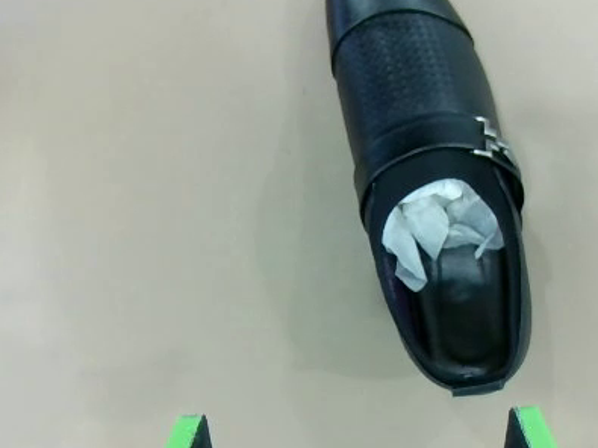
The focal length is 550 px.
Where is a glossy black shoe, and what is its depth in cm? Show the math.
Position in the image: (414, 88)
Opposite edges: (355, 176), (507, 146)
Span in pixels = sqrt((507 - 355)^2 + (176 - 146)^2) = 155 px
True span ≈ 7.7 cm
Depth = focal length * true span / span in pixels = 550 * 7.7 / 155 = 27.3 cm
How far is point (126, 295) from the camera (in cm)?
38.6
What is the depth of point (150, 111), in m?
0.362
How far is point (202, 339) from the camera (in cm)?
38.0
